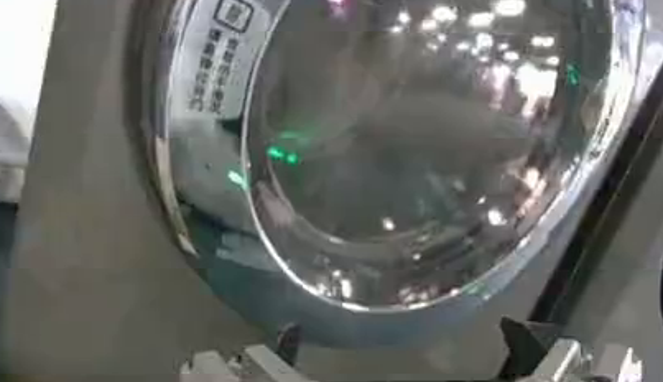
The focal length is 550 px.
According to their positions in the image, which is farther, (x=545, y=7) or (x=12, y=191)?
(x=12, y=191)

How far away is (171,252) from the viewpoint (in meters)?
0.544

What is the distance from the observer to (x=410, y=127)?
0.568 metres

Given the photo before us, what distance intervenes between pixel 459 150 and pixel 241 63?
0.289m

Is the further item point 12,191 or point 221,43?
point 12,191

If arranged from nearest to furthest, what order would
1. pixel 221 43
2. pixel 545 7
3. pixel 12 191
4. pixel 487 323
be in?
pixel 221 43
pixel 545 7
pixel 487 323
pixel 12 191

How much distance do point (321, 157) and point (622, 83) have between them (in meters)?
0.330

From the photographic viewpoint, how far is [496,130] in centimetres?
59.3

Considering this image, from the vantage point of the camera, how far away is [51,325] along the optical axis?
0.547 m

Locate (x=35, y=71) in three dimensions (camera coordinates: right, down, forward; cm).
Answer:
(-53.6, -21.7, 105.2)

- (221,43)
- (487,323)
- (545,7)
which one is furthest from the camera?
(487,323)

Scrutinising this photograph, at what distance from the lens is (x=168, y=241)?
0.538 m

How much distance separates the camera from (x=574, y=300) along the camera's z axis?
76.1 centimetres

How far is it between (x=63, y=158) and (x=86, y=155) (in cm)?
1.9

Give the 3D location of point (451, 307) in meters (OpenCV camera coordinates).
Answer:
(0.133, 0.127, 0.583)

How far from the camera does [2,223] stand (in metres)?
1.040

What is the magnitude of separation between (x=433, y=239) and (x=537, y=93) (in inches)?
7.80

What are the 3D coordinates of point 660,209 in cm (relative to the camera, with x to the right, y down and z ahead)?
(46.4, 2.6, 72.2)

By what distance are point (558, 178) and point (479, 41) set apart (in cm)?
18.2

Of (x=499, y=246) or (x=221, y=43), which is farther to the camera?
(x=499, y=246)

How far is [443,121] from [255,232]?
0.795 ft

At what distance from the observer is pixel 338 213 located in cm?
56.5

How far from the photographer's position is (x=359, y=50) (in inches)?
20.67
